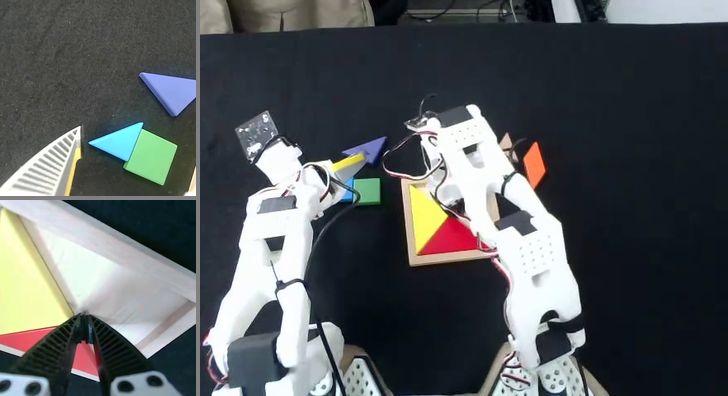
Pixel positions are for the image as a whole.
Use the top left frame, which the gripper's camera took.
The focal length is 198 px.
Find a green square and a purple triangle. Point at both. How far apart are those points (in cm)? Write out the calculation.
Green square: at (150, 157), depth ~ 15.7 cm
Purple triangle: at (174, 89), depth ~ 16.9 cm
Gap across the image ~ 5.9 cm
Depth gap = 16.9 - 15.7 = 1.2 cm
Distance = sqrt(gap across the image**2 + depth gap**2) = sqrt(5.9**2 + 1.2**2) = 6.0 cm
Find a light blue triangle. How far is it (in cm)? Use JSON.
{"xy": [118, 141], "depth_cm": 15.3}
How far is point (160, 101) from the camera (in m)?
0.170
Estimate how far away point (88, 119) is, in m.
0.160
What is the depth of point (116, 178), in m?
0.159
